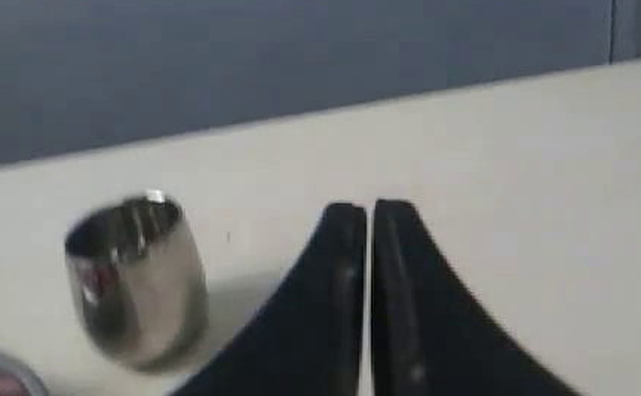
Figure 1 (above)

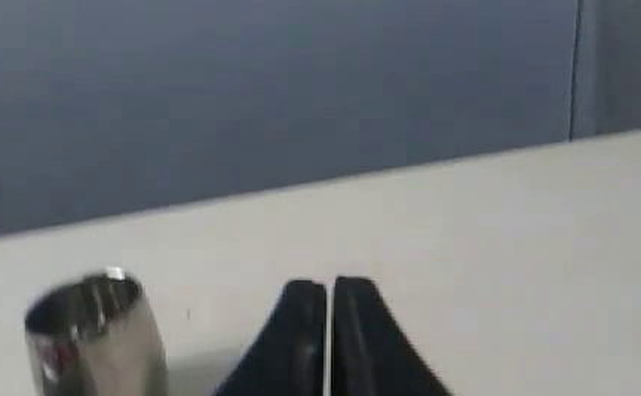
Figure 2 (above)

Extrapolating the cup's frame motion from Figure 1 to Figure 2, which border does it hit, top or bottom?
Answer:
bottom
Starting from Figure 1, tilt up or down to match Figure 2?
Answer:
up
